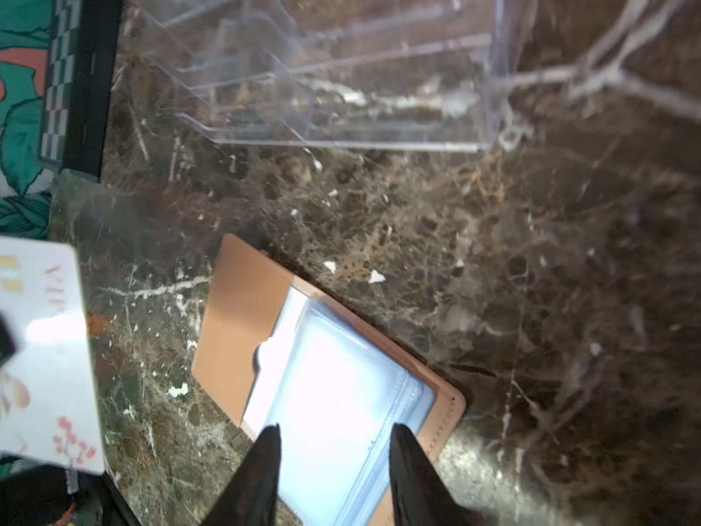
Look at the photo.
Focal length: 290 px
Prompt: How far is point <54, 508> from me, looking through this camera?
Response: Roughly 11.6 inches from the viewpoint.

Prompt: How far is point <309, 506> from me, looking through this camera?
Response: Roughly 5.8 inches from the viewpoint.

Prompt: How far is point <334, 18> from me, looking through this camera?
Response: Roughly 6.6 inches from the viewpoint.

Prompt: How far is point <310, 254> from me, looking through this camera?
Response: Roughly 6.6 inches from the viewpoint.

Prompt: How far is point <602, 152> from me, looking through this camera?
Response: Roughly 4.1 inches from the viewpoint.

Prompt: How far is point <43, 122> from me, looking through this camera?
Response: Roughly 15.0 inches from the viewpoint.

